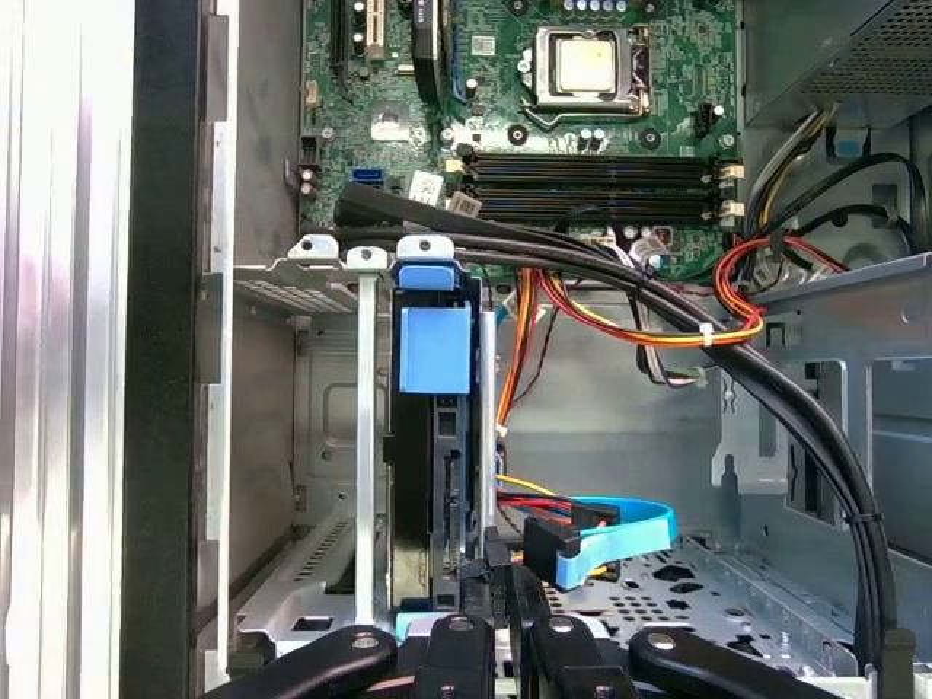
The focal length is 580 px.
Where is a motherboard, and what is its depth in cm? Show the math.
Pixel: (577, 115)
Edges: (300, 139), (737, 139)
Size in pixels = 737 - 300 = 437 px
Real size ≈ 24.2 cm
Distance = focal length · real size / size in pixels = 580 · 24.2 / 437 = 32.1 cm
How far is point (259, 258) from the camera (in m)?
0.254
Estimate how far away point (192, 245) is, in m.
0.158
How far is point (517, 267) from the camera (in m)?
0.252
